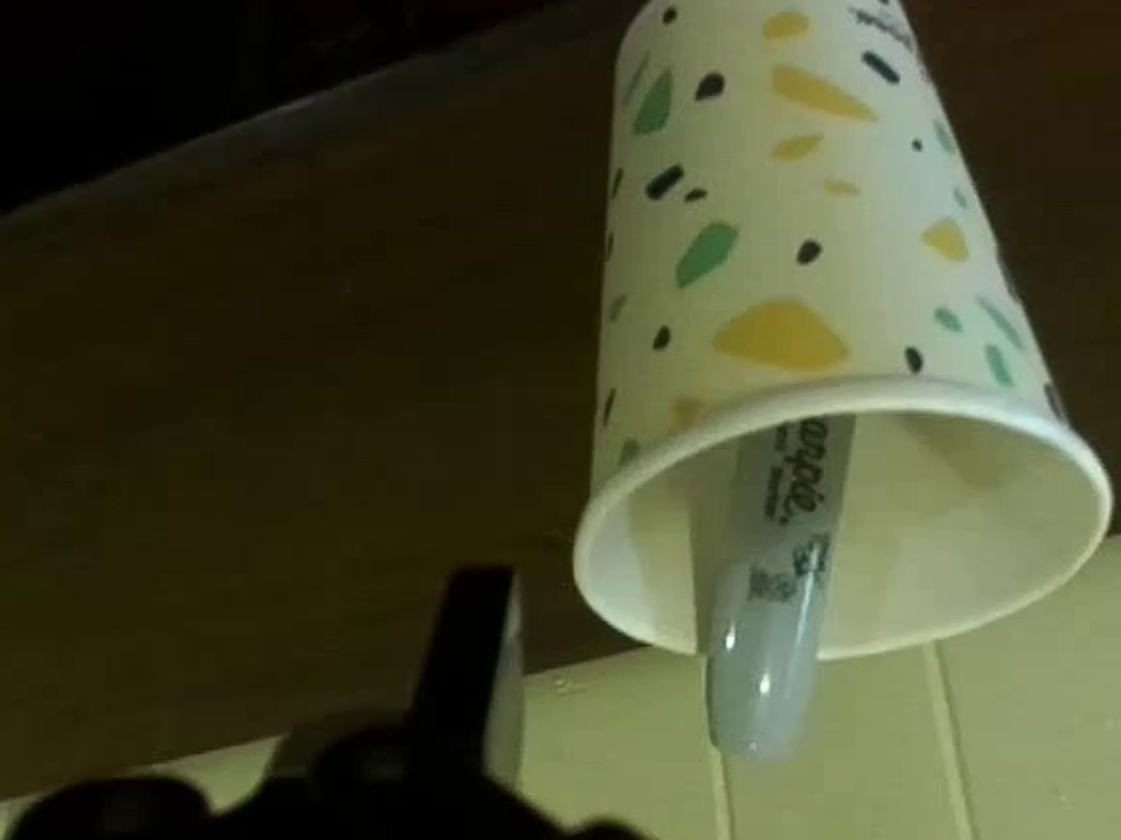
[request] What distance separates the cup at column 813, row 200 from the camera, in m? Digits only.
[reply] 0.222
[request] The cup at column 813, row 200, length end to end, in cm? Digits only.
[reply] 12.8
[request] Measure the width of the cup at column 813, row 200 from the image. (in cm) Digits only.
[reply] 7.1
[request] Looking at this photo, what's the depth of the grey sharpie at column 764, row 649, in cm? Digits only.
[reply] 25.1
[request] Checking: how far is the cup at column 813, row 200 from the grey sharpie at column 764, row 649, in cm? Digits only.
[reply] 8.0
